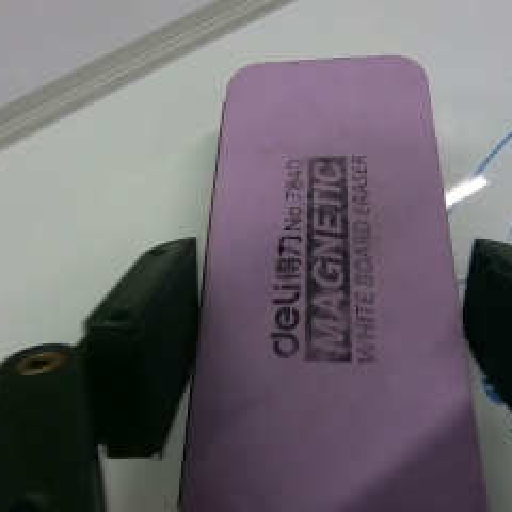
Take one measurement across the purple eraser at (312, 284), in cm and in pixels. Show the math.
True size ≈ 4.5 cm
Edge pixels: (205, 284), (455, 284)
Size in the image = 455 - 205 = 250 px
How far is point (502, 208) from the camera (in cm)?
12.7
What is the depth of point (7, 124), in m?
0.159
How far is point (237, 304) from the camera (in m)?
0.084
